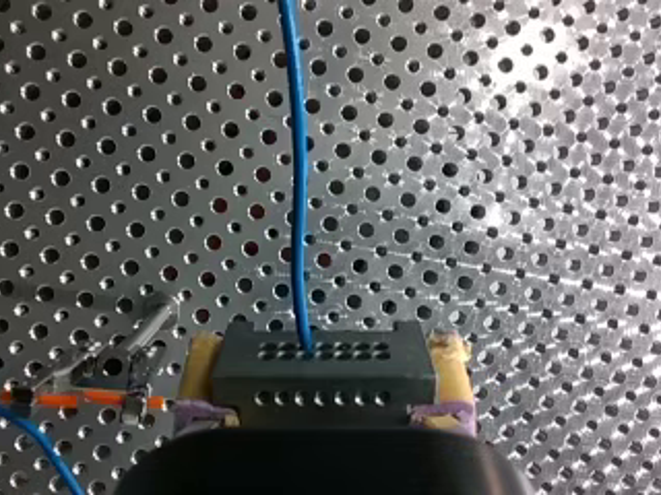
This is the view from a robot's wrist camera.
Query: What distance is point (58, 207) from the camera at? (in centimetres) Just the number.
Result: 31.5
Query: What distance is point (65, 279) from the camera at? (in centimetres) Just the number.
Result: 32.1
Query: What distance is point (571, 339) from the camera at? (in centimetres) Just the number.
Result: 34.4
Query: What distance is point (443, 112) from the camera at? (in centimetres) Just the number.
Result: 34.2
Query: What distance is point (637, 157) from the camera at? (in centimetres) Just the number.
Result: 35.4
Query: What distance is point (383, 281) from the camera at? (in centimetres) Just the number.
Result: 33.7
